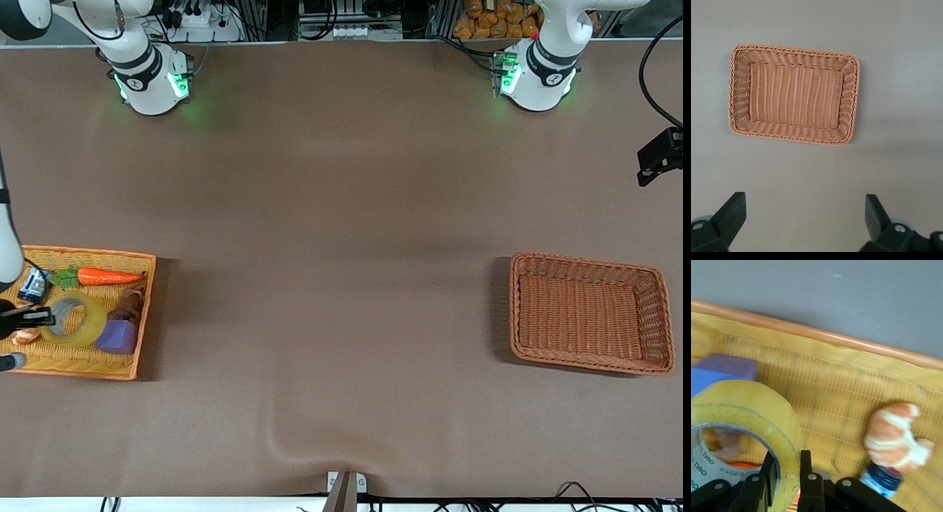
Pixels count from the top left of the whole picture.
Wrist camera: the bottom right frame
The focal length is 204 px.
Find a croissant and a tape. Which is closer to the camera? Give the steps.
Croissant: pixel (896, 436), depth ~ 25.0 cm
Tape: pixel (733, 417), depth ~ 11.8 cm
Compare the depths: 11.8 < 25.0
Answer: tape
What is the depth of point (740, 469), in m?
0.184
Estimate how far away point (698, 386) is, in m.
0.212
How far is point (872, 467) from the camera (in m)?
0.285
